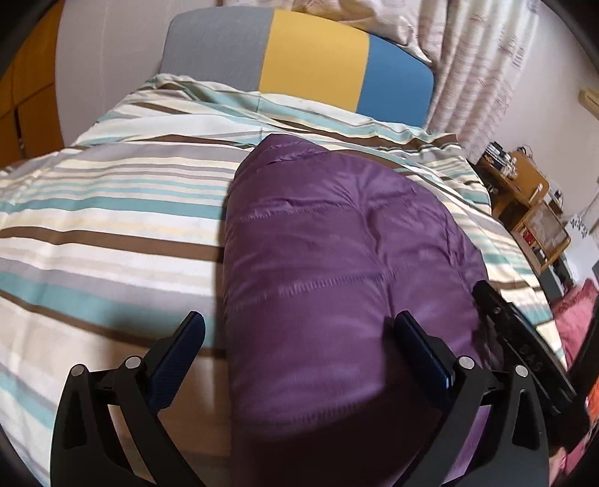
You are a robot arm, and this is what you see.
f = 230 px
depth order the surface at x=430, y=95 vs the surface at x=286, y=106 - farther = surface at x=430, y=95
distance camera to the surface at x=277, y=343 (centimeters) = 10.0
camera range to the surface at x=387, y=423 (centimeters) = 7.6
